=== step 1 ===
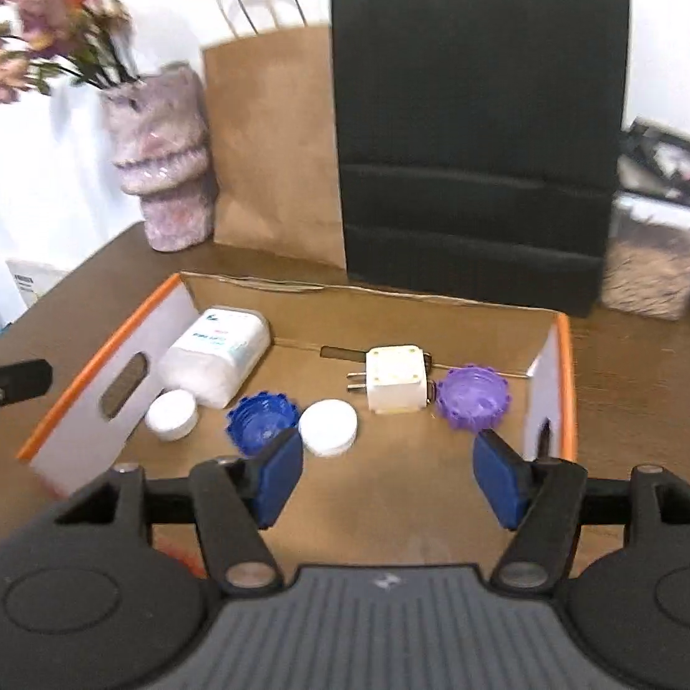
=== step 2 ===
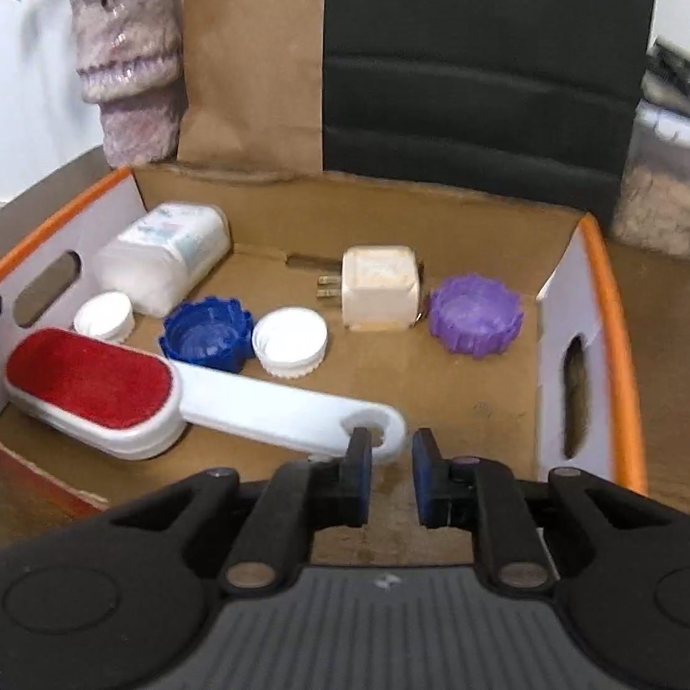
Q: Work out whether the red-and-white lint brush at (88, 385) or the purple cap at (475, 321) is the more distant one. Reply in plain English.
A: Of the pair the red-and-white lint brush at (88, 385) and the purple cap at (475, 321), the one farther out is the purple cap.
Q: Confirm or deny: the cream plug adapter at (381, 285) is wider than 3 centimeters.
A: Yes.
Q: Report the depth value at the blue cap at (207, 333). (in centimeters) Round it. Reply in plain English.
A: The blue cap at (207, 333) appears at a camera distance of 24 centimeters.
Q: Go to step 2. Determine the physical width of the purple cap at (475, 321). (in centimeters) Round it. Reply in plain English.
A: Edge to edge, the purple cap at (475, 321) spans 5 centimeters.
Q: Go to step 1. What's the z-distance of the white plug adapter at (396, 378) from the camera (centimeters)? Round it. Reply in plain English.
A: The white plug adapter at (396, 378) has a depth from the camera of 33 centimeters.
